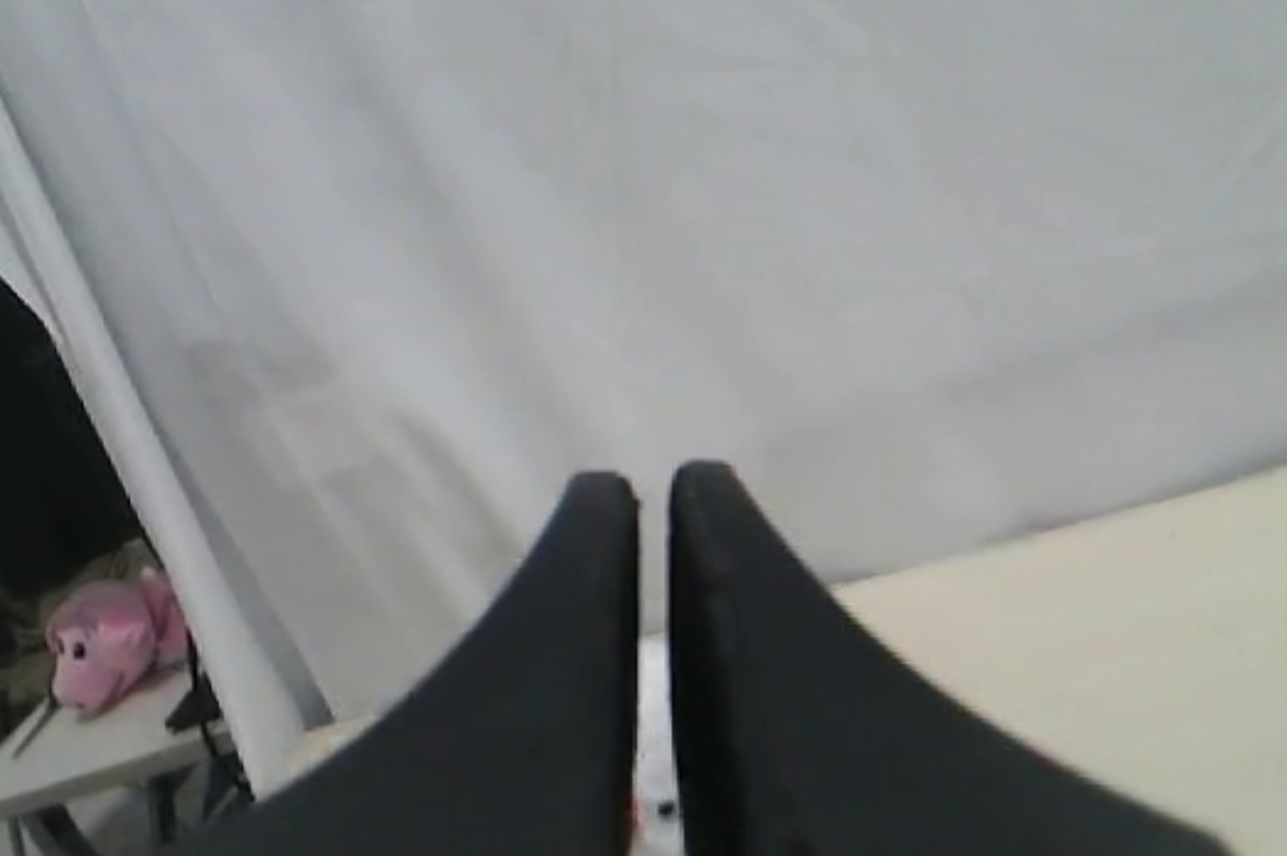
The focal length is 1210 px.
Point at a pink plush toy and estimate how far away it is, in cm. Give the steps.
Location: (116, 630)
Opposite edges: (77, 588), (139, 683)
Span in the image = sqrt((139 - 77)**2 + (683 - 588)**2) = 113 px
Physical span ~ 15.8 cm
Depth = focal length * physical span / span in the image = 1210 * 15.8 / 113 = 169.2 cm
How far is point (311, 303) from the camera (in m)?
0.941
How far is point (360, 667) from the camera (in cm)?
108.2
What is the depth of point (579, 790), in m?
0.063
